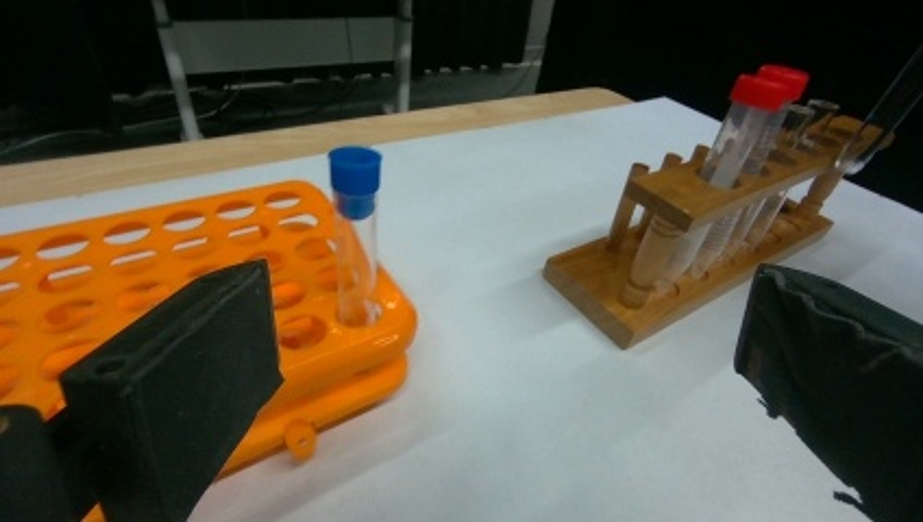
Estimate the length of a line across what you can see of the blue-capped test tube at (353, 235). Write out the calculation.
True size ≈ 1.3 cm
Edges: (336, 235), (375, 235)
Size in pixels = 375 − 336 = 39 px
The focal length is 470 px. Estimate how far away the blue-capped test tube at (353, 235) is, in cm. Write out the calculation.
Depth = focal length × true size / size in pixels = 470 × 1.3 / 39 = 15.7 cm
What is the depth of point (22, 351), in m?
0.154
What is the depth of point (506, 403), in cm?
21.7
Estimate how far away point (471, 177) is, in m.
0.377
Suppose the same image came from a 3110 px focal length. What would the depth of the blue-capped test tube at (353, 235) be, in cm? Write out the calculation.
Depth = focal length × true size / size in pixels = 3110 × 1.3 / 39 = 103.7 cm
